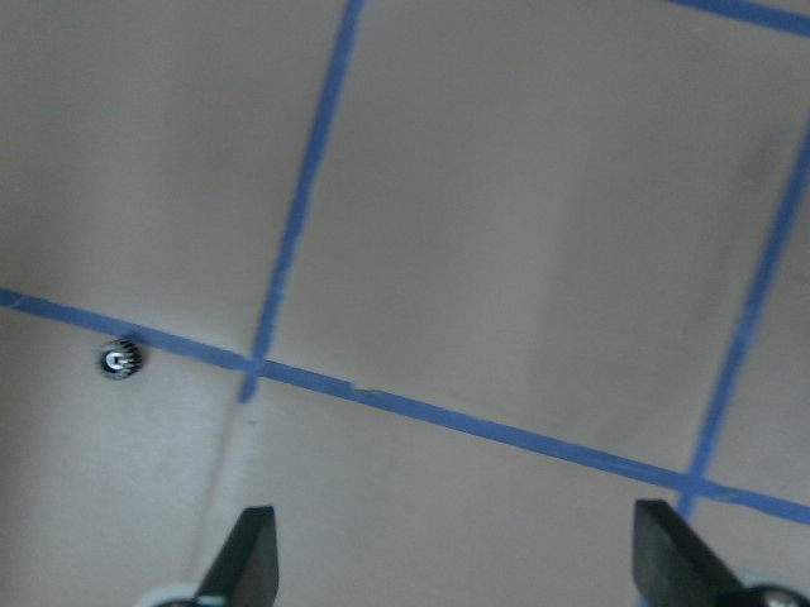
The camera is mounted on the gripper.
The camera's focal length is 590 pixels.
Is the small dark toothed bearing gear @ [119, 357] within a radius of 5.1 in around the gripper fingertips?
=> No
